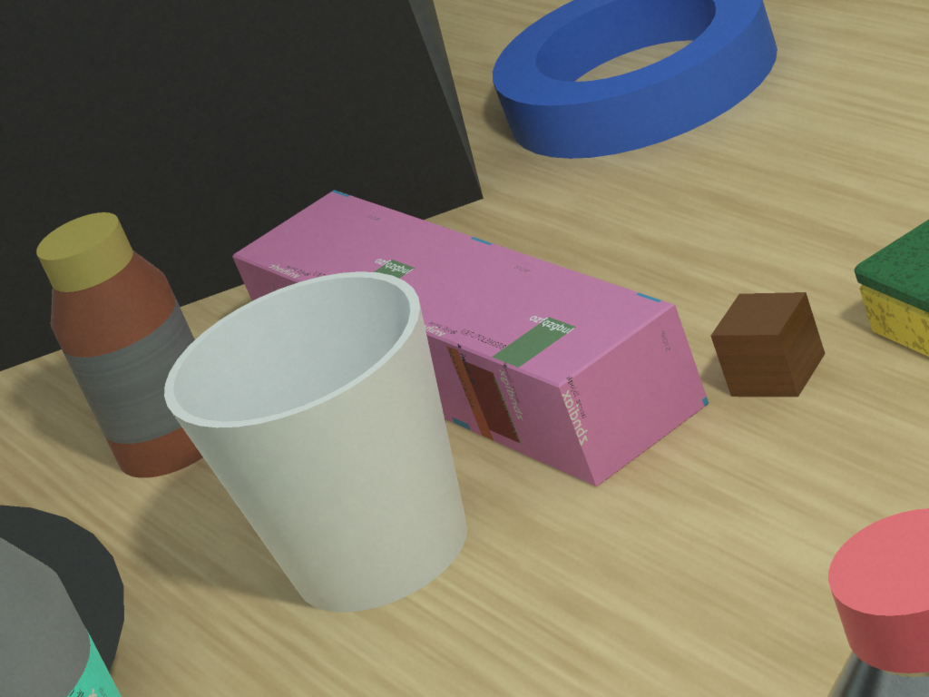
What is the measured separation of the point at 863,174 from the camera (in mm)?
877

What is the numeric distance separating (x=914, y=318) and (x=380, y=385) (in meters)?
0.169

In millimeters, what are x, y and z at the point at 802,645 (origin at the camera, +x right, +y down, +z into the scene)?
(91, 80, 664)

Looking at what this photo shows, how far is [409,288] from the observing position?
742 millimetres

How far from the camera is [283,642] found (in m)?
0.749

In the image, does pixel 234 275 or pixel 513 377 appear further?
pixel 234 275

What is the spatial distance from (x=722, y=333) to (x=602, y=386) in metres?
0.044

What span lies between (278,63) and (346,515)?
261 mm

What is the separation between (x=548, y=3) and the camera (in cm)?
111.4

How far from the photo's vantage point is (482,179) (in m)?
0.980

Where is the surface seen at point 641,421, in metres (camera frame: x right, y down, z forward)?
(0.055, 0.023, 0.767)

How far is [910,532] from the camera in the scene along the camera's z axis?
17.33 inches

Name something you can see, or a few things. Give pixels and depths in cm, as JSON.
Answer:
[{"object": "box", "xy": [507, 333], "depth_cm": 78.2}, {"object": "cup", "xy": [337, 456], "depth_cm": 71.1}]

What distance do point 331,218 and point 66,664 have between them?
34.6cm

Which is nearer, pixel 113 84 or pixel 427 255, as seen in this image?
pixel 427 255

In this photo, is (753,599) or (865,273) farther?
(865,273)

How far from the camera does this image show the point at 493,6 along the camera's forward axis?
3.715 ft

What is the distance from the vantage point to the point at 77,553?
2.615 feet
